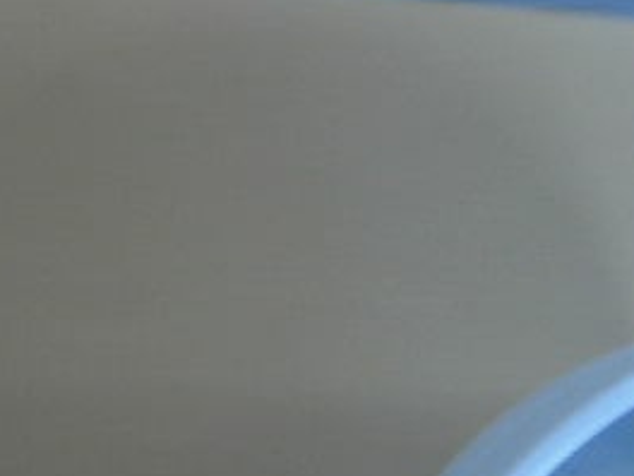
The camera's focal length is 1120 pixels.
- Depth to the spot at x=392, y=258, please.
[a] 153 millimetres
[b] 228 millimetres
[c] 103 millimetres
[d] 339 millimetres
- [b] 228 millimetres
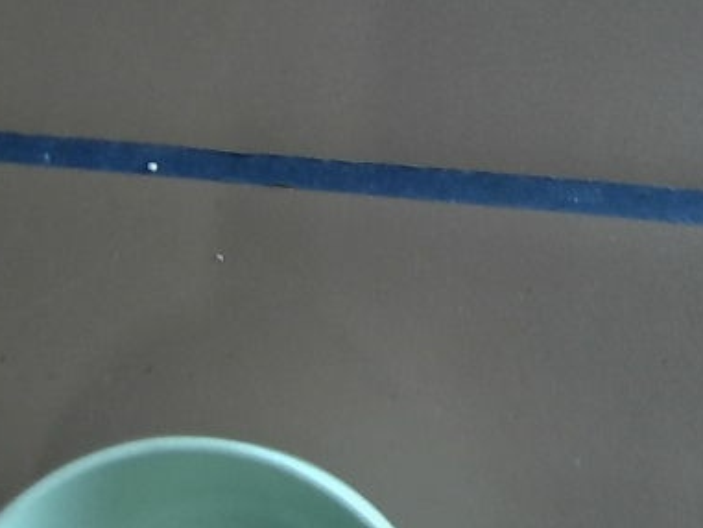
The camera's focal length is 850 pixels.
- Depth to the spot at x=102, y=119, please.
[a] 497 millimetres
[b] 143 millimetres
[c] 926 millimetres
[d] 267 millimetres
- [d] 267 millimetres
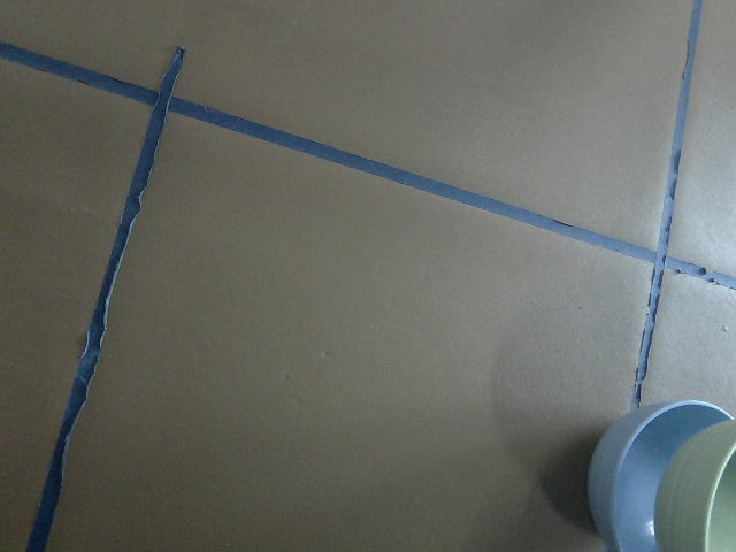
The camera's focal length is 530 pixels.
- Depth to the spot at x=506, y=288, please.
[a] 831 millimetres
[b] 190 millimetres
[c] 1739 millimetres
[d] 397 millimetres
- [d] 397 millimetres
